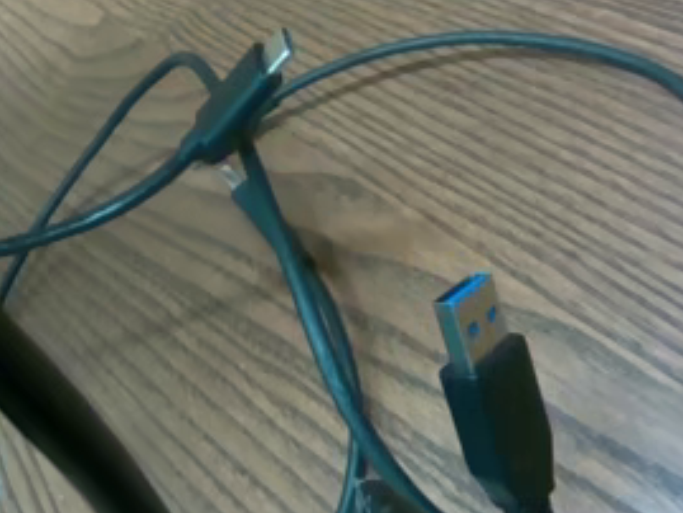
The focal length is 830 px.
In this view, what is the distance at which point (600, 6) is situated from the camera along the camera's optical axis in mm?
255

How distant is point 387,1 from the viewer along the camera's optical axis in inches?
11.59

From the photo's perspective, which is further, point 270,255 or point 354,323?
point 270,255

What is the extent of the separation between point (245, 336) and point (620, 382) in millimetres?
101

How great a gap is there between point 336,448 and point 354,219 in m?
0.07

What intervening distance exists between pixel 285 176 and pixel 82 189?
9.4cm

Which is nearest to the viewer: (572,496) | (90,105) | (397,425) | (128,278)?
(572,496)

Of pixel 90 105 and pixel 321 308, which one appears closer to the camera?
pixel 321 308

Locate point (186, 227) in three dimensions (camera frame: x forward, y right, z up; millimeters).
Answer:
(281, -53, 10)

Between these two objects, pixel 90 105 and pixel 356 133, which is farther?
pixel 90 105

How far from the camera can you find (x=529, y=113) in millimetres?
248

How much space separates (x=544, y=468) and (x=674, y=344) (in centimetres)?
6.1

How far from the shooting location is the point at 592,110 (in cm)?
24.0

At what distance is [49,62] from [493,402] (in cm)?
30.2

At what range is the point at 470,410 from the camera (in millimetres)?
151

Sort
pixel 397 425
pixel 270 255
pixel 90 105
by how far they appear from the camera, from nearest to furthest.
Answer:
pixel 397 425, pixel 270 255, pixel 90 105

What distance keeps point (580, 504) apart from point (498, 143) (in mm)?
101

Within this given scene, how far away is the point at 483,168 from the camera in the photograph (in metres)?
0.24

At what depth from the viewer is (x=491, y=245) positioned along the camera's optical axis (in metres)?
0.23

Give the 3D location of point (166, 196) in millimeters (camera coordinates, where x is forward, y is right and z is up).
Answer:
(292, -63, 21)

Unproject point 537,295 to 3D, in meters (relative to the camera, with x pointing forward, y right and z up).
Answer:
(0.220, 0.047, -0.009)

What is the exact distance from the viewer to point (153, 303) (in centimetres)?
27.0

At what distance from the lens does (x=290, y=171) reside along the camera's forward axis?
0.898ft
